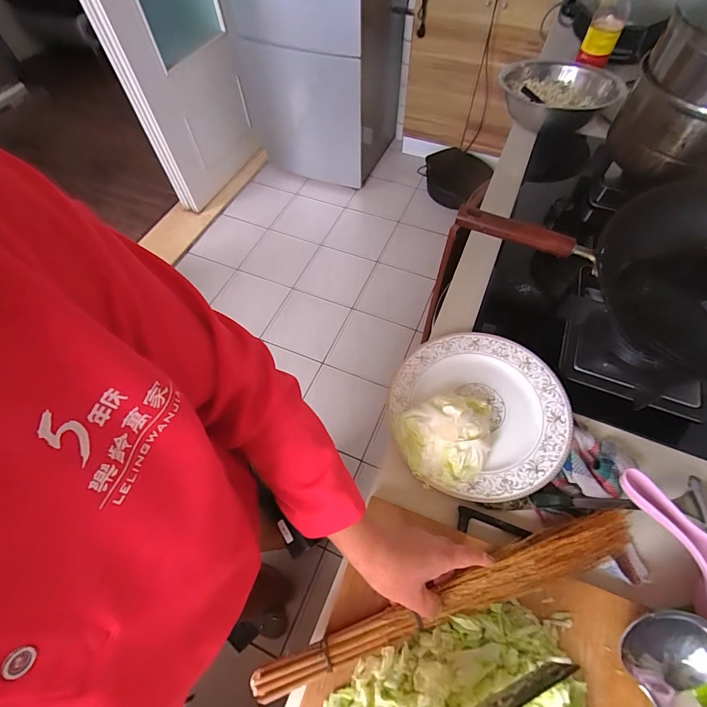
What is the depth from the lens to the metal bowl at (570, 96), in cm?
90.0
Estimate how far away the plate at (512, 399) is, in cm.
53.2
